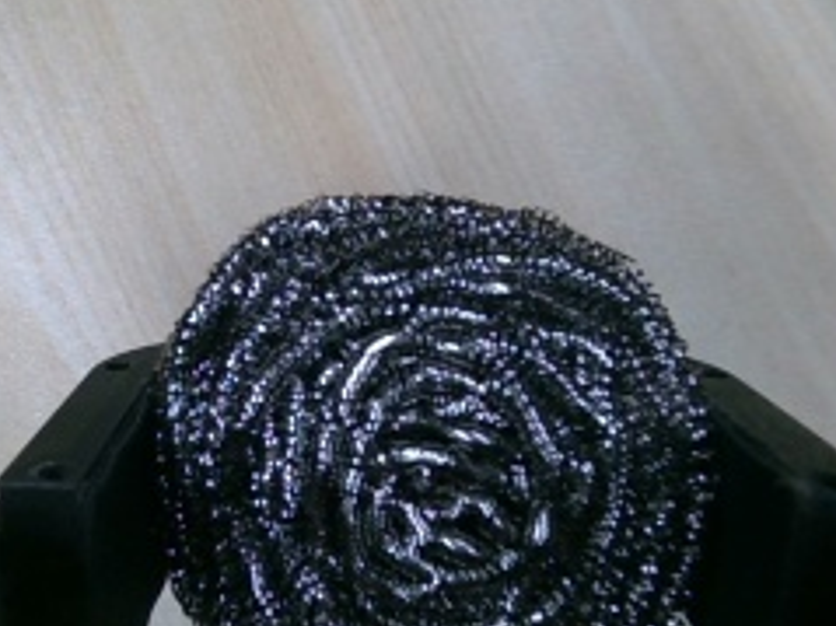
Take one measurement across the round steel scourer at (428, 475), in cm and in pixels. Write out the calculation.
Actual size ≈ 5.6 cm
Endpoints: (166, 475), (708, 475)
Size in pixels = 708 - 166 = 542 px
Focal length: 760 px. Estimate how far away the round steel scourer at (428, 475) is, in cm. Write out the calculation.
Depth = focal length * actual size / size in pixels = 760 * 5.6 / 542 = 7.9 cm
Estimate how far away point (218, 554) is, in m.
0.077
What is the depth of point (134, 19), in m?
0.132
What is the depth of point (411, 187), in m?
0.127
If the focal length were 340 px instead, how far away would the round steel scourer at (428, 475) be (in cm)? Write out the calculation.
Depth = focal length * actual size / size in pixels = 340 * 5.6 / 542 = 3.5 cm
